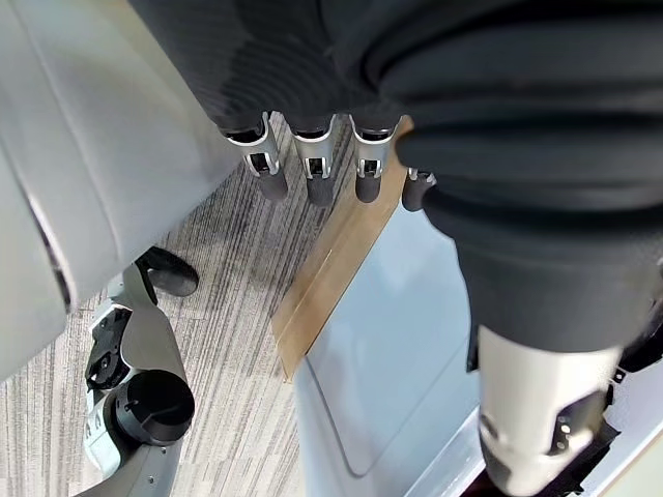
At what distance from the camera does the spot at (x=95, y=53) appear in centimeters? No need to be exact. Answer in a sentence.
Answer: I'd say 18 cm.
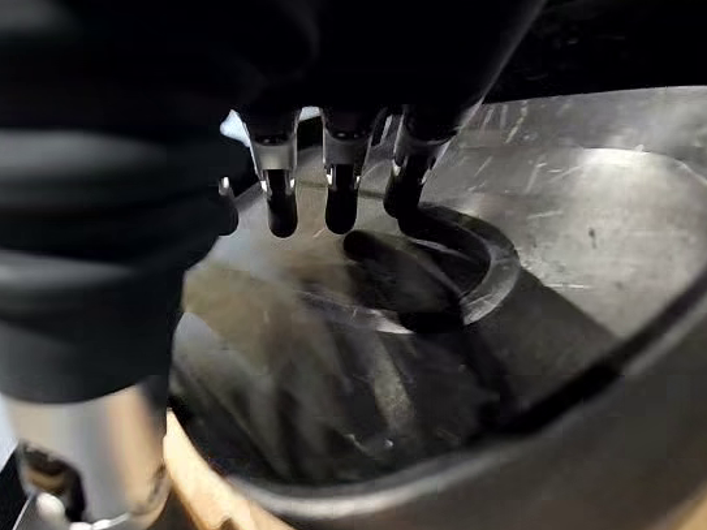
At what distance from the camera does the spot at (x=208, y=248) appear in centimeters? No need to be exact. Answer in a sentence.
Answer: I'd say 7 cm.
